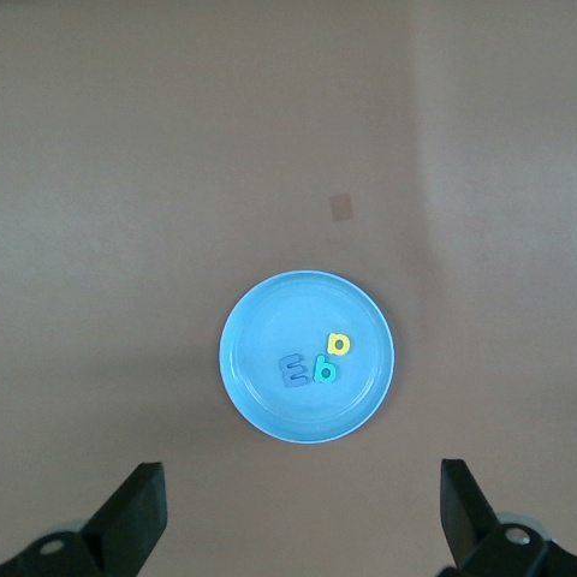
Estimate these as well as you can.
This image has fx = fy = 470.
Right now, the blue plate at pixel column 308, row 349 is 38 centimeters from the gripper tips.
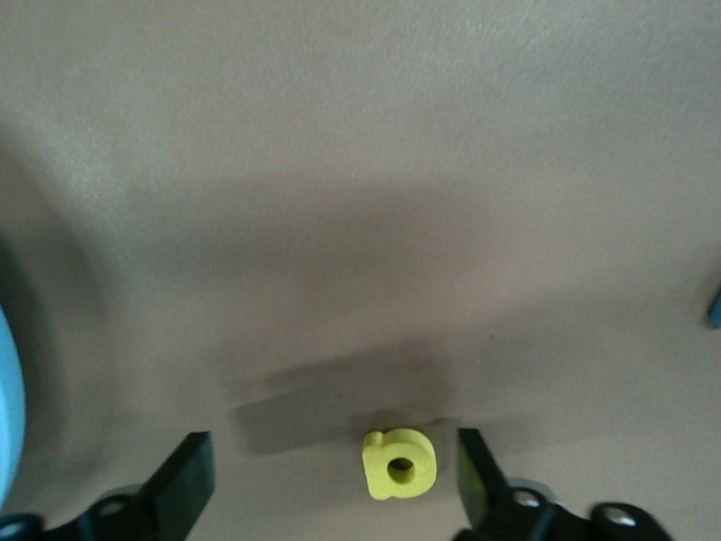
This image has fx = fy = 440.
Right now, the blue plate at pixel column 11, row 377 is 10 centimeters from the gripper tips.
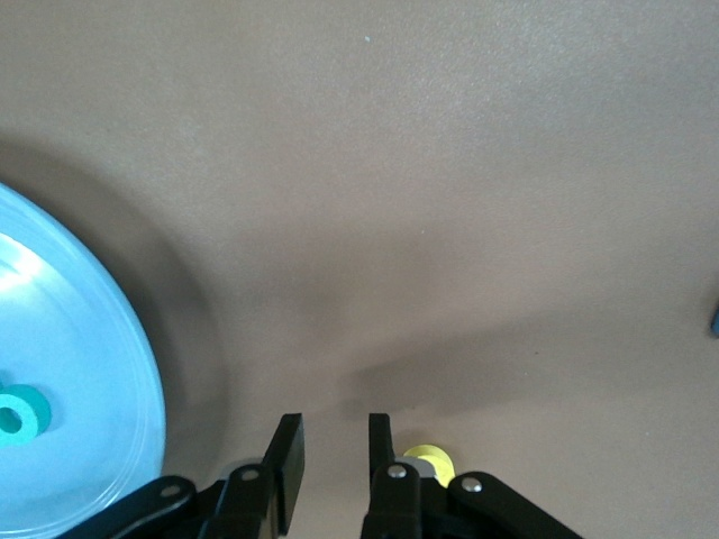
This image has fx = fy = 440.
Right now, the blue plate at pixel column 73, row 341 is 11 centimeters from the gripper tips.
